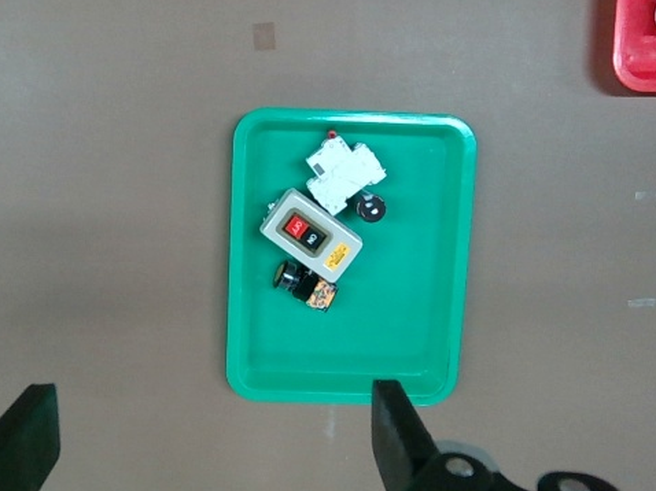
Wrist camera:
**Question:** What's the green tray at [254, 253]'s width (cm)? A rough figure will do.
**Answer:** 27 cm

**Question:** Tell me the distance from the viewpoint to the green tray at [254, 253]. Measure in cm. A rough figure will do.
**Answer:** 61 cm

